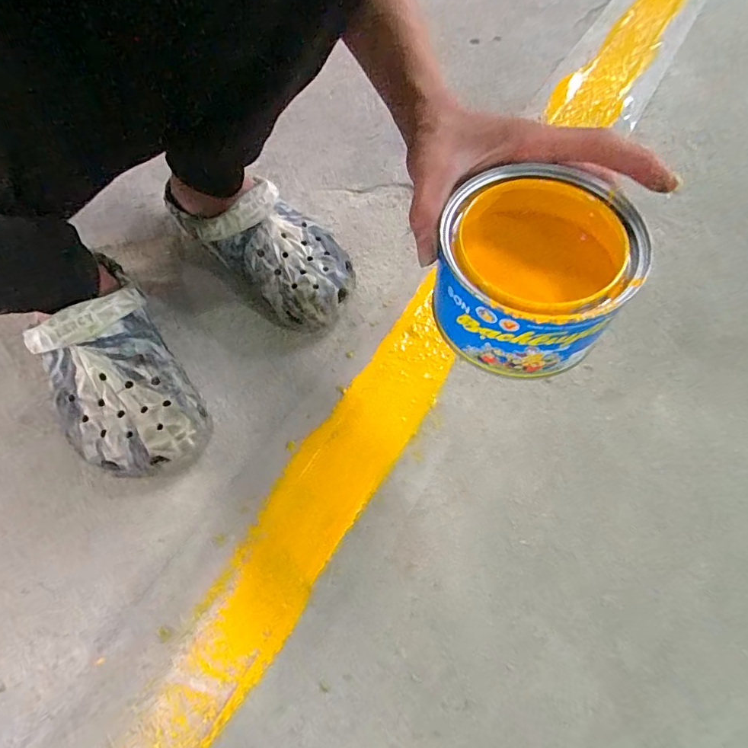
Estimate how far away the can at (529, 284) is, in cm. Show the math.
Endpoints: (436, 267), (650, 267)
Real size ≈ 12.6 cm
Apparent size = 650 - 436 = 214 px
Focal length ≈ 450 px
Distance from the camera = focal length · real size / apparent size = 450 · 12.6 / 214 = 26.5 cm
